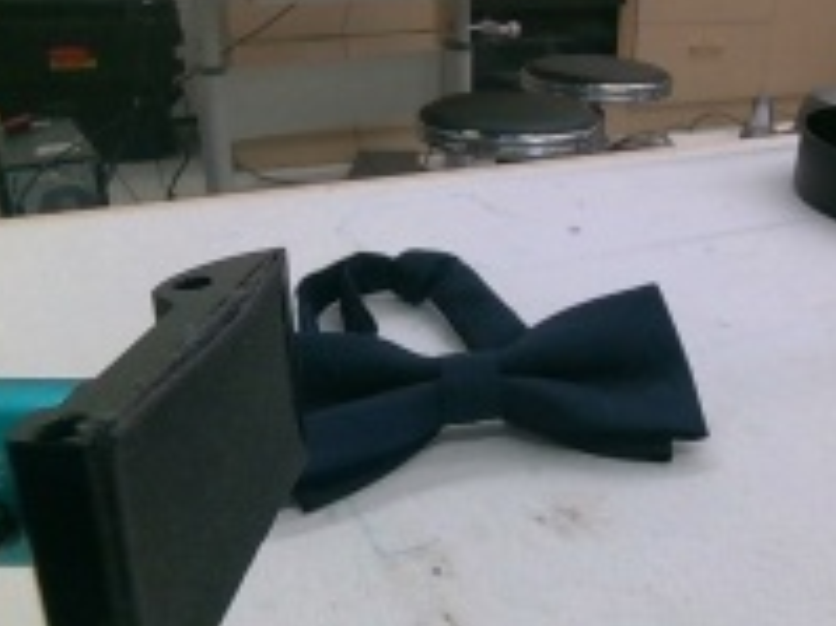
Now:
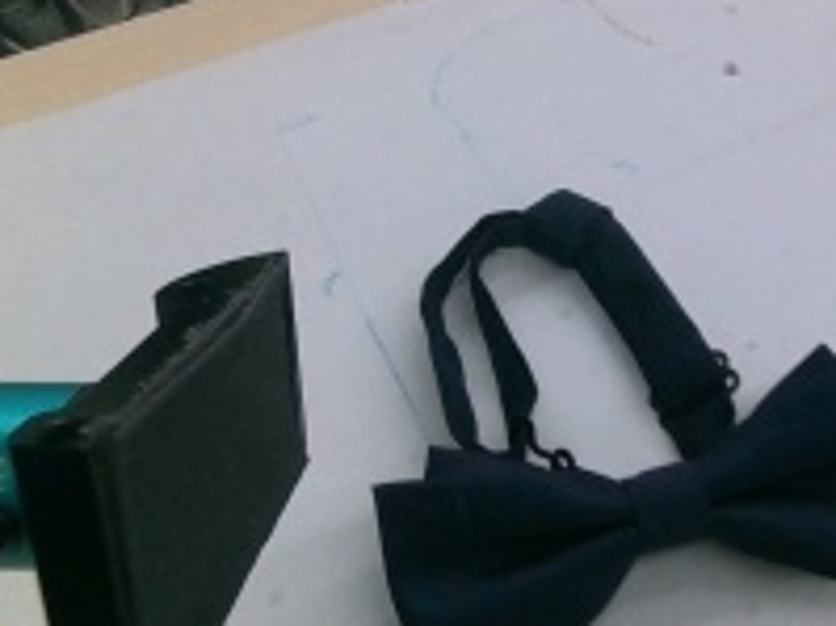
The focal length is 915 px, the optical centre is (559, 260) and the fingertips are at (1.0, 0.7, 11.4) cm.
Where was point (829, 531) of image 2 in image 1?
[598, 404]
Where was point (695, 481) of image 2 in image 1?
[491, 357]
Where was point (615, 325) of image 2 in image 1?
[451, 325]
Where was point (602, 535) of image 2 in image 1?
[412, 384]
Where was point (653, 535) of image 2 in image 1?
[452, 387]
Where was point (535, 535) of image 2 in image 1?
[358, 382]
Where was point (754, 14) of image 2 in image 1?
[597, 208]
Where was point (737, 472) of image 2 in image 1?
[525, 353]
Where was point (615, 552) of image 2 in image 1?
[420, 399]
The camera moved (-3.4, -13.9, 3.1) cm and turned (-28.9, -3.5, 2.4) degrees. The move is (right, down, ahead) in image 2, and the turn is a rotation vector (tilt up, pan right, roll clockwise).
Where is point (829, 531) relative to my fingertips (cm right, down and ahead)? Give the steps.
Match in image 1: (598, 404)
Lens distortion: small
Corrected for the turn = (598, 404) rotated by (28.9, 3.5, -2.4) degrees = (655, -76)
Disparity in y = -76 − 531 = -607 px
Pixels from centre = -76 − 260 = -336 px
Depth = (focal length × move down − pixels from centre × move ahead) / disparity = (915 × (-13.9) − (-336) × 3.1) / (-607) = (-12718.5 − (-1041.6)) / (-607) = -11676.9 / (-607) = 19.2 cm
Right of the camera = (x − centre x) × depth / focal length = (829 − 559) × 19.2 / 915 = 5.7 cm
Down from the camera = (y − centre y) × depth / focal length = (531 − 260) × 19.2 / 915 = 5.7 cm
Offset = (right, down, depth) − fingertips = (5.7, 5.7, 19.2) − (1.0, 0.7, 11.4) = (4.7, 5.0, 7.8) cm
Would closing now pinch that exact spot? no
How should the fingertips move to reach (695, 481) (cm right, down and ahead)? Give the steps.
Match in image 1: (491, 357)
Lens distortion: small
Corrected for the turn = (491, 357) rotated by (28.9, 3.5, -2.4) degrees = (539, -123)
Disparity in y = -123 − 481 = -604 px
Pixels from centre = -123 − 260 = -383 px
Depth = (focal length × move down − pixels from centre × move ahead) / disparity = (915 × (-13.9) − (-383) × 3.1) / (-604) = (-12718.5 − (-1187.3)) / (-604) = -11531.2 / (-604) = 19.1 cm
Right of the camera = (x − centre x) × depth / focal length = (695 − 559) × 19.1 / 915 = 2.8 cm
Down from the camera = (y − centre y) × depth / focal length = (481 − 260) × 19.1 / 915 = 4.6 cm
Offset = (right, down, depth) − fingertips = (2.8, 4.6, 19.1) − (1.0, 0.7, 11.4) = (1.8, 3.9, 7.7) cm
Would closing now pinch that exact spot? no
